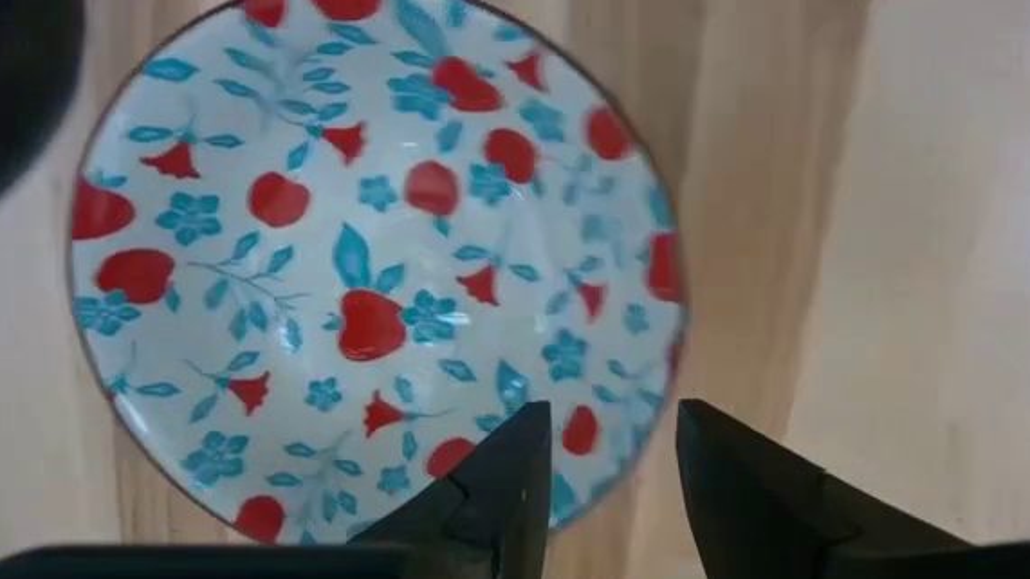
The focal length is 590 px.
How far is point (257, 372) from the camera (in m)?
0.147
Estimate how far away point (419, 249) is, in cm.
15.6
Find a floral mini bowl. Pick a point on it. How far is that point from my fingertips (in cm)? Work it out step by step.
Where the fingertips would meet: at (621, 431), depth ≈ 11.0 cm
Floral mini bowl: at (376, 253), depth ≈ 15.5 cm
Ahead = object depth - fingertip depth = 15.5 - 11.0 = 4.5 cm
Right of the fingertips ≈ -6.1 cm
Down from the fingertips ≈ -3.9 cm
Distance = √(ahead² + right² + down²) = √(4.5² + (-6.1)² + (-3.9)²) = 8.5 cm
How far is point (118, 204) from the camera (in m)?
0.115
